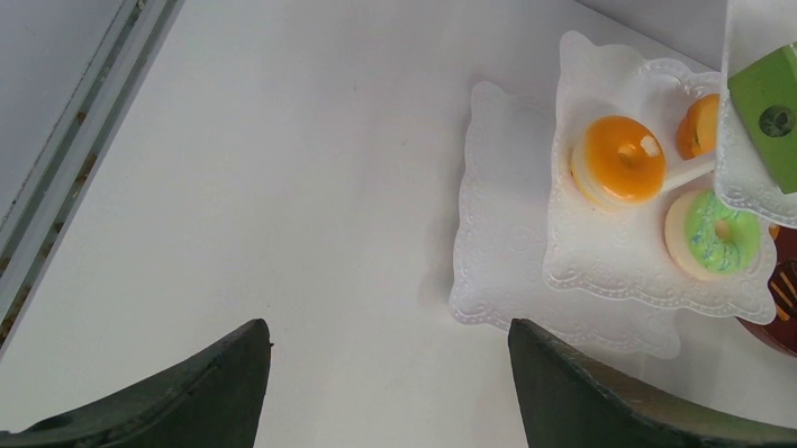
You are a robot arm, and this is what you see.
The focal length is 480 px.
How broad is the orange doughnut at pixel <618, 162> (mm)? No need to be exact. Just the number.
65
